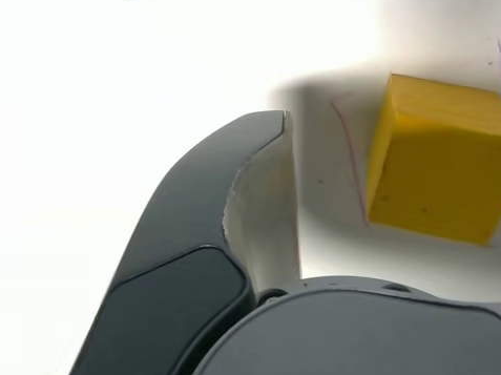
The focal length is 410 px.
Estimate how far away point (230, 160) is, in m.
0.095
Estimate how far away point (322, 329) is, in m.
0.056
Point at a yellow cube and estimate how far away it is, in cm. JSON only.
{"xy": [451, 148], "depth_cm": 12.1}
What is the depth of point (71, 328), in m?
0.265
